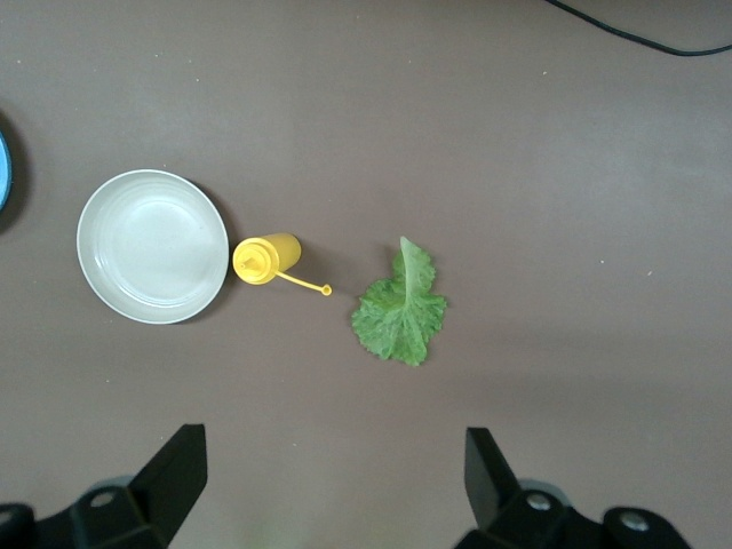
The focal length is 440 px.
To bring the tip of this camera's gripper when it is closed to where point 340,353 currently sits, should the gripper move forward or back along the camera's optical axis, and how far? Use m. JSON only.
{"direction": "forward", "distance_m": 0.441}

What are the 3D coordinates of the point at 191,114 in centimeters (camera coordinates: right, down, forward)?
(-22.5, -20.5, 56.0)

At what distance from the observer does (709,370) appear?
593 millimetres

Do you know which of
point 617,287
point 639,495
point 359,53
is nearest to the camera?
point 359,53

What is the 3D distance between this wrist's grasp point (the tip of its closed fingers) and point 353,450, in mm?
498

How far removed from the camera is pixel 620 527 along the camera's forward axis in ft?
0.308

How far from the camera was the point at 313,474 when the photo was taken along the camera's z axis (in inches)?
24.93

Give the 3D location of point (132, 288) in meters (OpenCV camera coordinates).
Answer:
(-0.316, 0.017, 0.588)

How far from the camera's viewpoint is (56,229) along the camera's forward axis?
588 millimetres

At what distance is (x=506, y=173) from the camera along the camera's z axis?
0.561m

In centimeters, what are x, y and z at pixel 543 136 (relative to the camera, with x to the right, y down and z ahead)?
(22.0, -17.5, 55.3)

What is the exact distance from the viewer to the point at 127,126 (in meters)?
0.564

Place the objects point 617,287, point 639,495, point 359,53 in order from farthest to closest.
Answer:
1. point 639,495
2. point 617,287
3. point 359,53

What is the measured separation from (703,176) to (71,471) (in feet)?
3.144

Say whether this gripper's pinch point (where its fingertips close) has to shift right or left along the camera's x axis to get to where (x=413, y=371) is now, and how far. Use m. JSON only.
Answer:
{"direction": "right", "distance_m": 0.072}

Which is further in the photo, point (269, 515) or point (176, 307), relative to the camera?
point (269, 515)

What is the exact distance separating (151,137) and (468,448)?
0.575 meters

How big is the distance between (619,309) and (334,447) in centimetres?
43.2

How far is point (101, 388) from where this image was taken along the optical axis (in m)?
0.622

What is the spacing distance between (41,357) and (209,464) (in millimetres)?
280

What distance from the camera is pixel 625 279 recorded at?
57.7cm

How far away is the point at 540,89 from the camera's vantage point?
544mm

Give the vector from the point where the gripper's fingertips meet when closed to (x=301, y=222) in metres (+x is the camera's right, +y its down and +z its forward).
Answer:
(-0.077, -0.130, 0.414)

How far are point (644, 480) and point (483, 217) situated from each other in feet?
1.447

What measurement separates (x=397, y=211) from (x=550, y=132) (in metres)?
0.215

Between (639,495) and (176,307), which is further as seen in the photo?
(639,495)

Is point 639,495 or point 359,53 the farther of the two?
point 639,495
